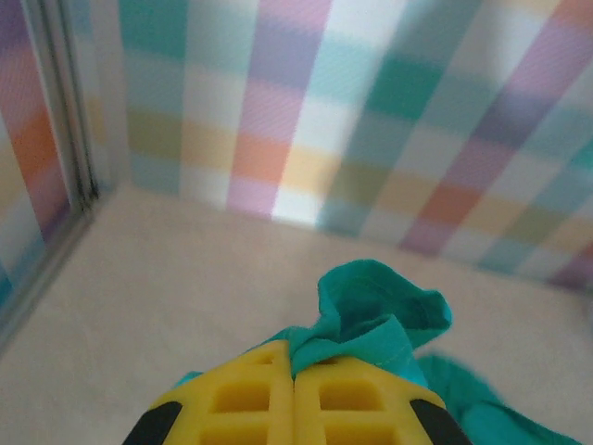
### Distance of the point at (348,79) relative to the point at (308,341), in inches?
19.3 inches.

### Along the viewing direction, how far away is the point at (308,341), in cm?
8.2 centimeters.

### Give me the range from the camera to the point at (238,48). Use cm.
48.8 centimeters.

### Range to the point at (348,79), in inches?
20.0 inches.

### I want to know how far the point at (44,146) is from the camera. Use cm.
53.2 centimeters.

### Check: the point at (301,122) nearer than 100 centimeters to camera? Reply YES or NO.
YES.

